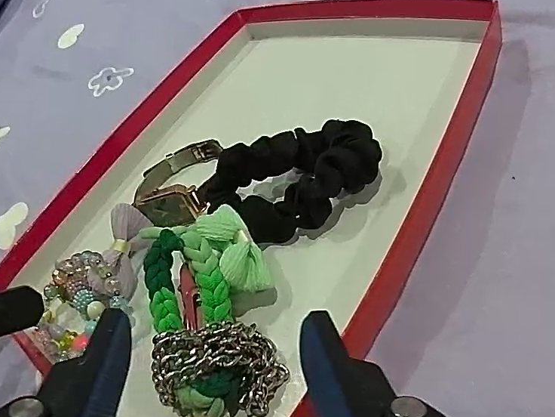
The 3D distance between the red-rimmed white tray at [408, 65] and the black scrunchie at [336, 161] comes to 0.104 m.
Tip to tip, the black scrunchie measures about 0.084 m.
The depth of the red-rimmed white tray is 0.254 m.
